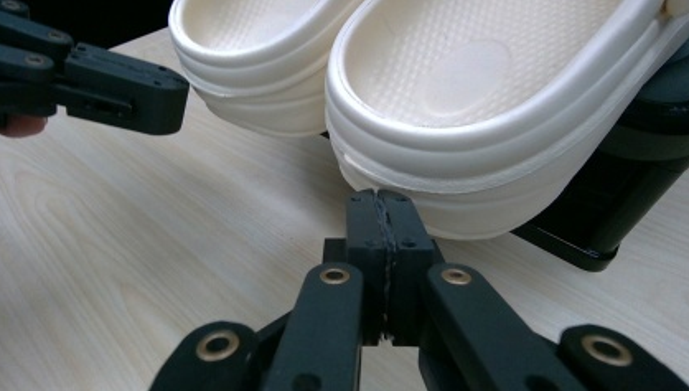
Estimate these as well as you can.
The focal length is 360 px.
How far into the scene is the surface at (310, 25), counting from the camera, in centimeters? 13.8 cm
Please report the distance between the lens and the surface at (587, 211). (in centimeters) 22.0 cm
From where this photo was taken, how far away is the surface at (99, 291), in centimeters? 20.6 cm
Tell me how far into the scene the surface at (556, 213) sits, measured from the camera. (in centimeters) 22.4 cm
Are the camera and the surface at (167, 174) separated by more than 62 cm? no
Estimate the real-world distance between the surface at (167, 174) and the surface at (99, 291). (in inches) 3.9 in
